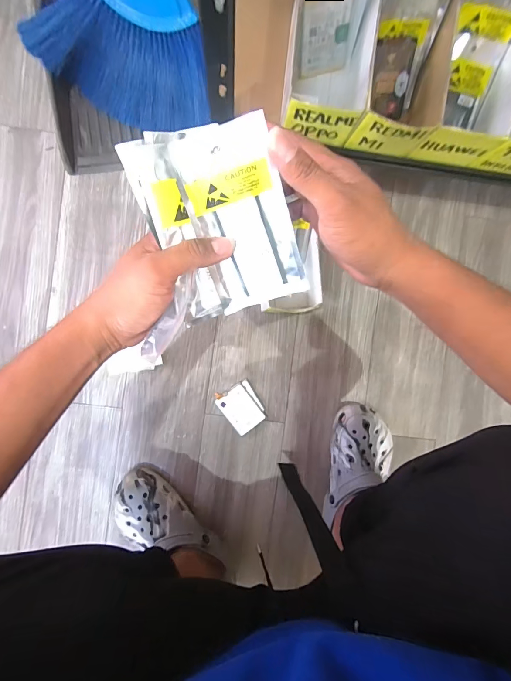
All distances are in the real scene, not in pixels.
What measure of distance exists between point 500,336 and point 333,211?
0.157 metres

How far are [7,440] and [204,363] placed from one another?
406mm

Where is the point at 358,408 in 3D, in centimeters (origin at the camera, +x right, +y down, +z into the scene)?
(18.8, 12.4, 60.9)

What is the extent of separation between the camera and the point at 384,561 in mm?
338

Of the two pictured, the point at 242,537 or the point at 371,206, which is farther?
the point at 242,537

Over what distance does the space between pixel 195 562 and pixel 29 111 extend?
32.32 inches

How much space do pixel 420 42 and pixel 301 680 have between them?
0.645 m

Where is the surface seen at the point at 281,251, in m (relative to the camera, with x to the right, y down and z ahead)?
(0.022, -0.075, 0.282)

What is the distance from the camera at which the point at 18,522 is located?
606 mm

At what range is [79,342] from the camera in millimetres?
256

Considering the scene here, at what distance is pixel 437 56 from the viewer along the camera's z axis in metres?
0.417

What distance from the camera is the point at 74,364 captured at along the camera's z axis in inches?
10.17

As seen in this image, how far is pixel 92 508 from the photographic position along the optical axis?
0.621 meters

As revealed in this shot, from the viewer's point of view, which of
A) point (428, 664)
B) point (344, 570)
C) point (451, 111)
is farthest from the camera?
point (451, 111)

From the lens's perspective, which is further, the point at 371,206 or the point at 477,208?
the point at 477,208

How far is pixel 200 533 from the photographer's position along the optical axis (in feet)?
1.916

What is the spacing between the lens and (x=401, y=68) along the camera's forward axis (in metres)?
0.435

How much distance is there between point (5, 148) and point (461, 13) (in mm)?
725

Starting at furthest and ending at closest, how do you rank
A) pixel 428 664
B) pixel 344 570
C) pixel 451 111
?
pixel 451 111 → pixel 344 570 → pixel 428 664

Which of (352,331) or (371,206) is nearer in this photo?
(371,206)

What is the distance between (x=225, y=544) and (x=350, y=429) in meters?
0.316

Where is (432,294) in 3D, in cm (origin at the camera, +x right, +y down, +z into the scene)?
(13.4, -3.5, 25.3)

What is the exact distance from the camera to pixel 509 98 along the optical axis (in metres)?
0.408
